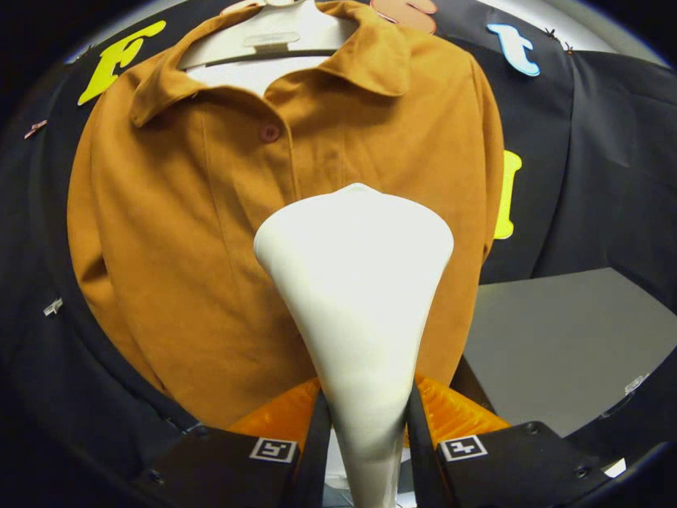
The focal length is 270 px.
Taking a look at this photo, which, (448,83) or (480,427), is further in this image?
(448,83)

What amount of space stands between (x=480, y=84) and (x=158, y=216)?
1.006 feet

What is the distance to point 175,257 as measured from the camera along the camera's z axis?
18.6 centimetres

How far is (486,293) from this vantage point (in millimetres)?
351

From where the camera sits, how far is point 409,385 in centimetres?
10.9

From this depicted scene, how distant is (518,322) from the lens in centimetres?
28.1

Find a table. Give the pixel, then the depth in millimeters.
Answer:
(567,350), 214 millimeters

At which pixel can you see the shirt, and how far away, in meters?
[184,235], 0.182 meters

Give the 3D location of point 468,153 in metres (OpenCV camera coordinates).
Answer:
(0.102, -0.095, 0.184)

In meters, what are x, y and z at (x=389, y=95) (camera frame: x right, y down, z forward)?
(0.032, -0.128, 0.155)

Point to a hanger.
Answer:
[278, 28]

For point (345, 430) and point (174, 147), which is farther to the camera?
point (174, 147)

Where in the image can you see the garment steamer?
[358, 302]

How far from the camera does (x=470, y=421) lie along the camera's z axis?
0.248ft

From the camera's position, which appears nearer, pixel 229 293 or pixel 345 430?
pixel 345 430

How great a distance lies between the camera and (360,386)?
10.2 cm

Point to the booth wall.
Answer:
(624, 153)

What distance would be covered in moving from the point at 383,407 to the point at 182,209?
196mm

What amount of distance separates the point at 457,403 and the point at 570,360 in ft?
0.826

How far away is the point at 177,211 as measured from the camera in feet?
0.577

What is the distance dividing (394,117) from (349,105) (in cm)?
3.4

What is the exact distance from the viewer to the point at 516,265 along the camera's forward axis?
846 mm
